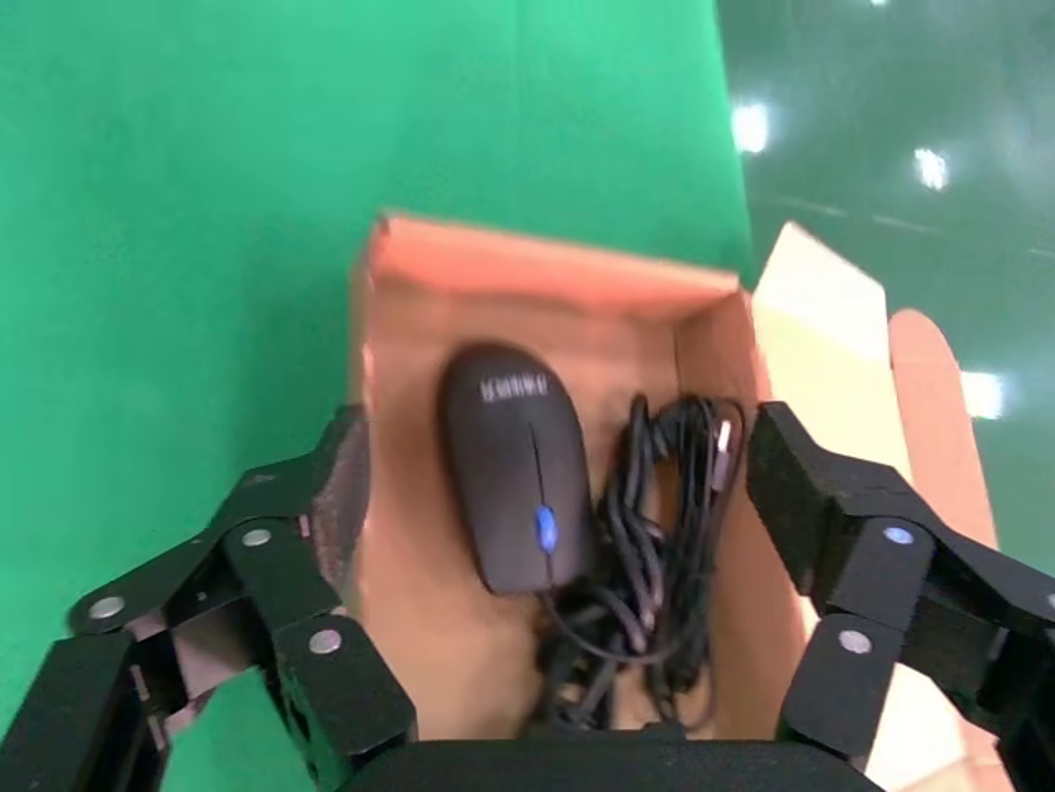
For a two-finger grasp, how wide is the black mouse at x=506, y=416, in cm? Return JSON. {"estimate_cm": 5.6}
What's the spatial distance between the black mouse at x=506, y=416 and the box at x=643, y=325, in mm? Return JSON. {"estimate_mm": 112}
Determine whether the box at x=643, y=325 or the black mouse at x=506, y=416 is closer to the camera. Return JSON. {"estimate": "black mouse"}
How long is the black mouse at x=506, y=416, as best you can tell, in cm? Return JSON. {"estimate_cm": 10.4}
